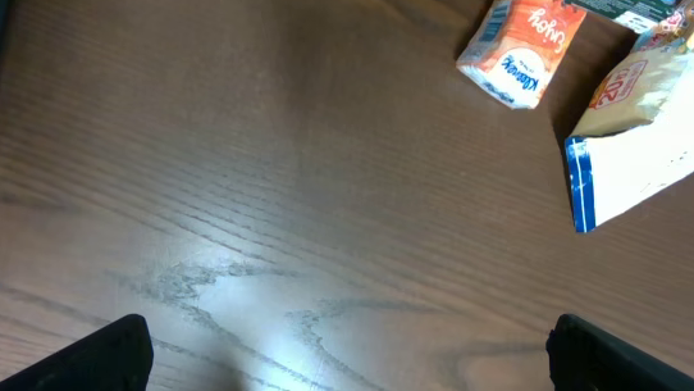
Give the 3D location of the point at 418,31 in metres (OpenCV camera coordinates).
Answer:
(0.046, -0.107, 0.270)

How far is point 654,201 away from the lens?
317mm

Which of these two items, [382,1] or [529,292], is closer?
[382,1]

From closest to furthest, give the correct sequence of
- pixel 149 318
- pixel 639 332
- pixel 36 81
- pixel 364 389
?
pixel 36 81 → pixel 149 318 → pixel 364 389 → pixel 639 332

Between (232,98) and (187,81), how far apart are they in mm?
28

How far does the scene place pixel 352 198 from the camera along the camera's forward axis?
0.921 ft

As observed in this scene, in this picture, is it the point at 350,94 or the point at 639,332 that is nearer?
the point at 350,94

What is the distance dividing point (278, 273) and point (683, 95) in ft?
0.906

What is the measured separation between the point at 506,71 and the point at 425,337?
0.629ft

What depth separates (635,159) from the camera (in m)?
0.265

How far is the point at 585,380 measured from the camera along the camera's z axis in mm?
82

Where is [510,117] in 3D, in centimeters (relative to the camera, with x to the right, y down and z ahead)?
(11.4, -5.4, 28.9)

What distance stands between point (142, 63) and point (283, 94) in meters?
0.086

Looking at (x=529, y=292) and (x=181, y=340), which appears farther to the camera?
(x=529, y=292)

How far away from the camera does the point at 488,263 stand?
30.4cm

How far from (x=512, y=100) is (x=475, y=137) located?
35mm

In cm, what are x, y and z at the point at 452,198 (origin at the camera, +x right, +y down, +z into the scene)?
(7.4, 0.2, 29.2)

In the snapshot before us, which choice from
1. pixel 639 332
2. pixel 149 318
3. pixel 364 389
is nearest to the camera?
pixel 149 318

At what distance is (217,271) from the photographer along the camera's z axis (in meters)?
0.275

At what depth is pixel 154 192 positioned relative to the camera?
0.261 m

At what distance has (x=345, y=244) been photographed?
28.5 cm

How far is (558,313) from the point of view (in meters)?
0.319

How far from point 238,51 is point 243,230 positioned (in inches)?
4.44
